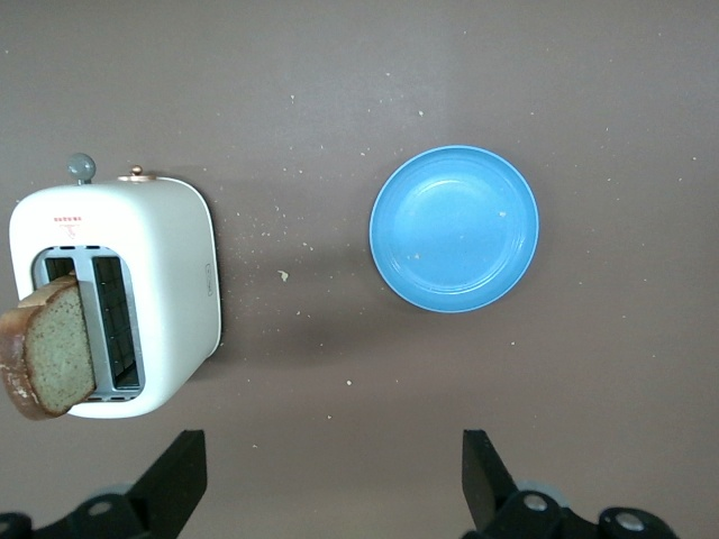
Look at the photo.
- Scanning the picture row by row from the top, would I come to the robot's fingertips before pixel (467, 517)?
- Yes
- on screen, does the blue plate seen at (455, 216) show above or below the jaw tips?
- Above
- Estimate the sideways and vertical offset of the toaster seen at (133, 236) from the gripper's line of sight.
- Left 18.9 cm, up 7.6 cm
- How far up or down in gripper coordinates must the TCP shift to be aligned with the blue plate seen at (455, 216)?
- Up 10.0 cm
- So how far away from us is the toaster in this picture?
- About 37.4 cm
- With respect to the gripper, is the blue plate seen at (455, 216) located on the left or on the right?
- Right
